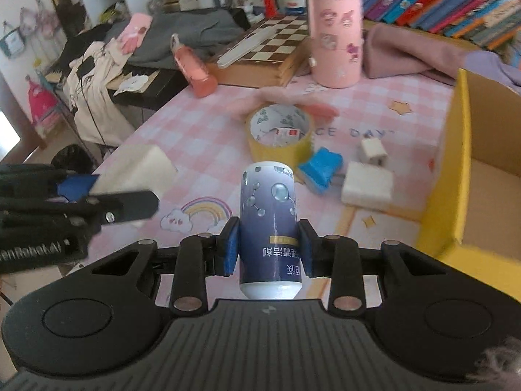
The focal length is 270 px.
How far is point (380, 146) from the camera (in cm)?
28.9
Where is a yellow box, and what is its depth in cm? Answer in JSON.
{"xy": [496, 217], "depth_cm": 22.4}
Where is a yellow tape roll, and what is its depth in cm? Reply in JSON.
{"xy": [273, 116], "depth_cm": 35.6}
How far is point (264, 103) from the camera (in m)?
0.34
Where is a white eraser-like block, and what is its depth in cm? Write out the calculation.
Location: (368, 186)
Opposite edges: (364, 207), (373, 165)
Size in the image = √((373 - 364)² + (207 - 165)²) = 43 px
True size ≈ 4.4 cm
Distance = focal length · true size / size in the image = 270 · 4.4 / 43 = 27.6 cm
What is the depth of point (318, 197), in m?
0.29
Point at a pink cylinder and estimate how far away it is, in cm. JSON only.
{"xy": [334, 6], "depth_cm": 32.7}
